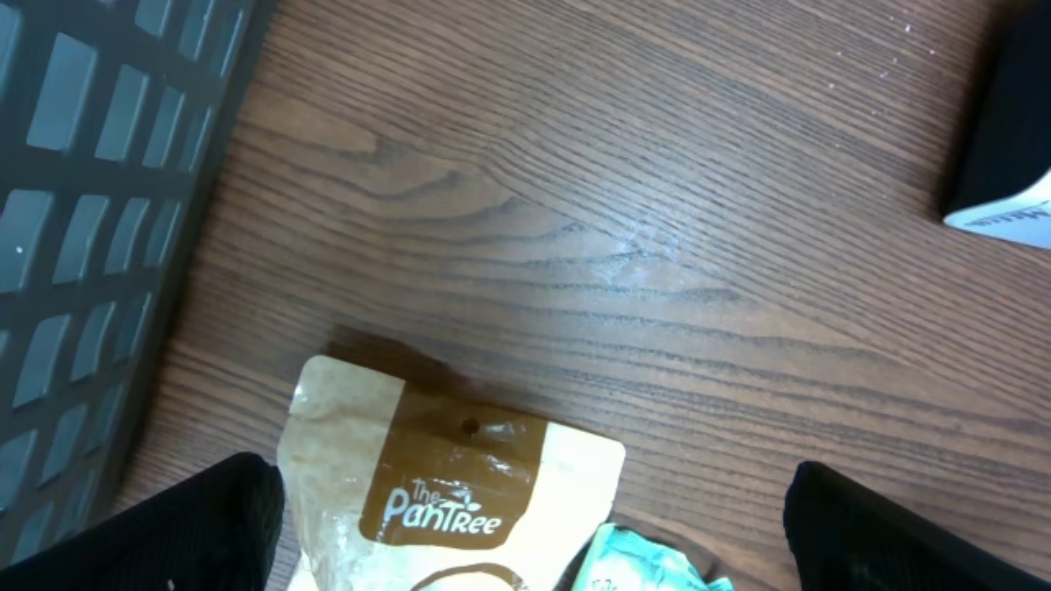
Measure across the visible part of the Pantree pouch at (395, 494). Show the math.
True span ≈ 14.3 cm
Edges: (278, 460), (581, 548)
Span in pixels = √((581 - 278)² + (548 - 460)²) = 316 px
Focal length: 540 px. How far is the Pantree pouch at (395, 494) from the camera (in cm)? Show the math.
Depth = focal length · true span / span in pixels = 540 · 14.3 / 316 = 24.4 cm
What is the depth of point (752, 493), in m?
0.272
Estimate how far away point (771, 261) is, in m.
0.260
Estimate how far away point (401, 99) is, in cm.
24.2
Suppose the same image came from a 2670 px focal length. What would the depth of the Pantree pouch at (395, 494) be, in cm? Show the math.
Depth = focal length · true span / span in pixels = 2670 · 14.3 / 316 = 120.8 cm
